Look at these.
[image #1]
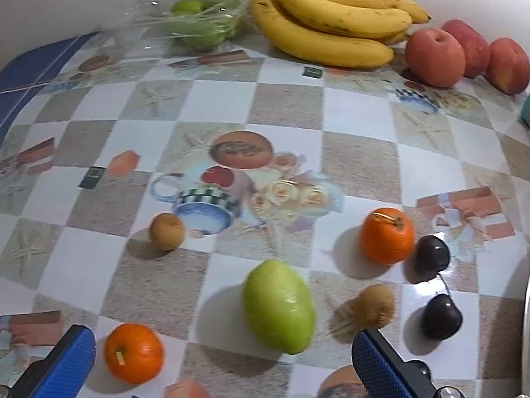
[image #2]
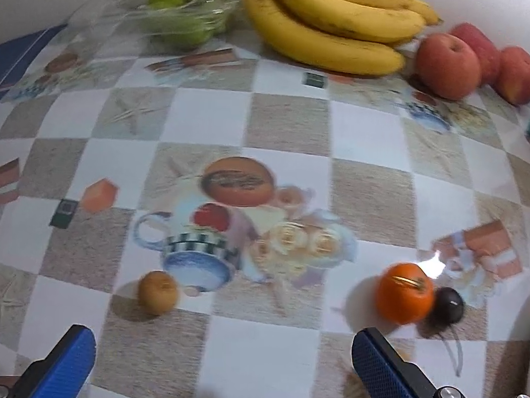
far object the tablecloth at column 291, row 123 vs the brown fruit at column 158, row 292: the tablecloth
